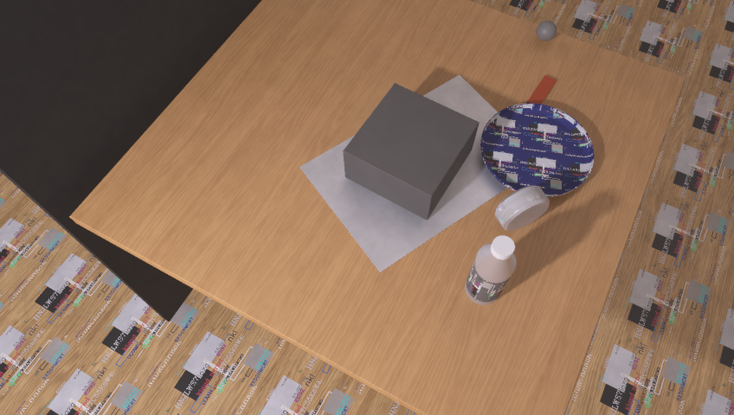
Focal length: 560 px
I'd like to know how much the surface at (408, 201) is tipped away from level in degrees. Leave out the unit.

90

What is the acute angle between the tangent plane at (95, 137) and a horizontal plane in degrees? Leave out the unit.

90

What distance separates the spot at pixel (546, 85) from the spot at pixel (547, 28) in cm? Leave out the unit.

12.2

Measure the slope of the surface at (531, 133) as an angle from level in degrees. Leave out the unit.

0

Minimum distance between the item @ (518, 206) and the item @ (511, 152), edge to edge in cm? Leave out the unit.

0.7

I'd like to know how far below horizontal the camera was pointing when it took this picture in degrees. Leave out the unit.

62

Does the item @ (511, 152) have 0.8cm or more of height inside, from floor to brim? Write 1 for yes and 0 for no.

1

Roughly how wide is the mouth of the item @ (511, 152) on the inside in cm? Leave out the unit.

19.6

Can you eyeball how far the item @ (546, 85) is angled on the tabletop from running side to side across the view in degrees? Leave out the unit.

56

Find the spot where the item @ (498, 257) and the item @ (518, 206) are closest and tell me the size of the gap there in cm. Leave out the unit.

7.0

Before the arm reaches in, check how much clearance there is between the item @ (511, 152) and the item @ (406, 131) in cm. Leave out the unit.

1.3

